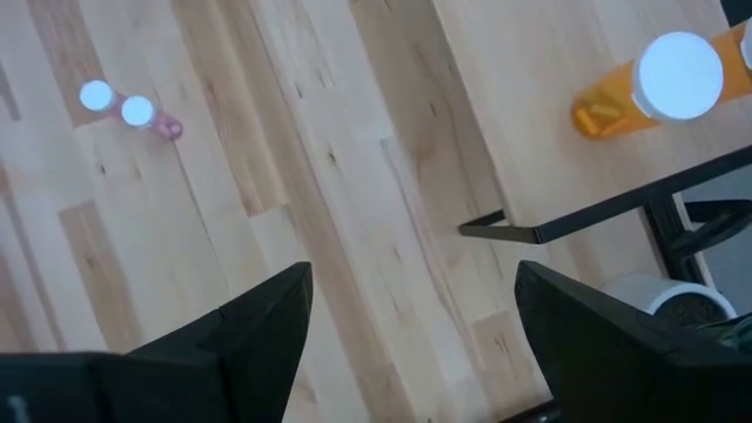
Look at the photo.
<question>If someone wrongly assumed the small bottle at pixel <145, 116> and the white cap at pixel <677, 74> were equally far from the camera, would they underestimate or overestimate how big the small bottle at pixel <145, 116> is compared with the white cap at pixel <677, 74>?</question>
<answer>Underestimate</answer>
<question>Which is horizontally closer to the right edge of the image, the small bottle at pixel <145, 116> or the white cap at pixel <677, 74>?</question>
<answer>The white cap</answer>
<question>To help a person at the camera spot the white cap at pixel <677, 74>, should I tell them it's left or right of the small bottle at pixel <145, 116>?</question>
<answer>Right</answer>
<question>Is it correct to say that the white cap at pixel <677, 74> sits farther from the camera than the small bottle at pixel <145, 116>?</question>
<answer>No</answer>
